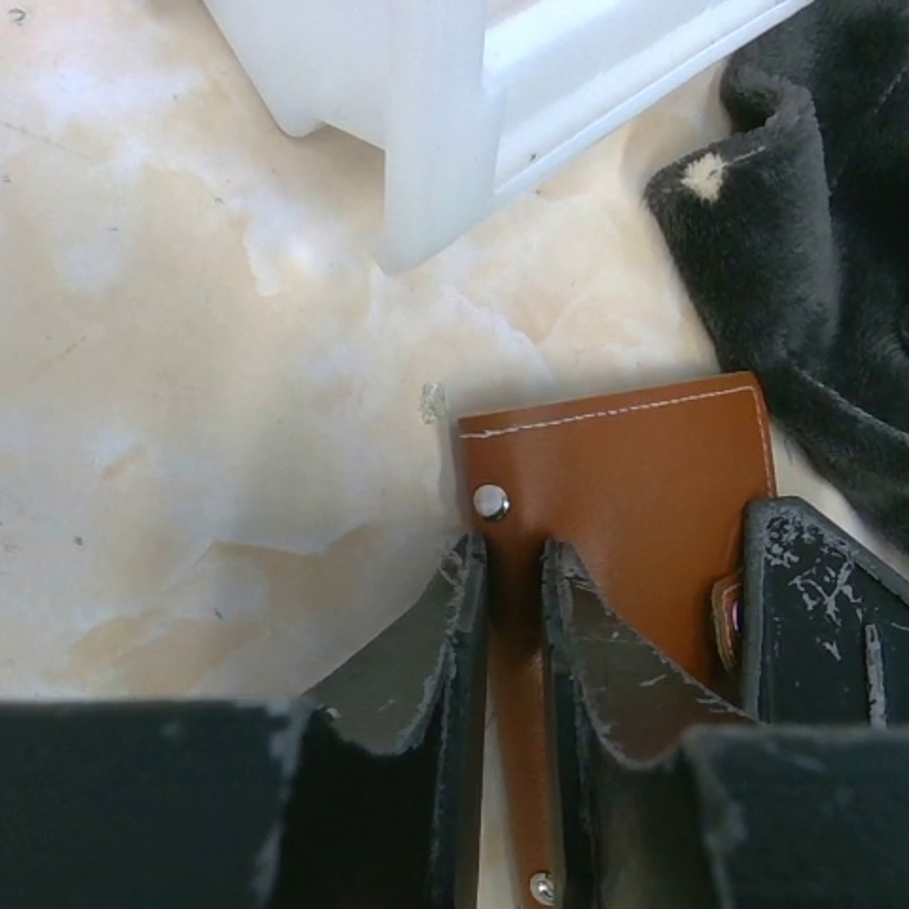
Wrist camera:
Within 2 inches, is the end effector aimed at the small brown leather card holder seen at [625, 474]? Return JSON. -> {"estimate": true}
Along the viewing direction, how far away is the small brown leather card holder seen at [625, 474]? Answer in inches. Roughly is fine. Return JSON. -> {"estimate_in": 6}
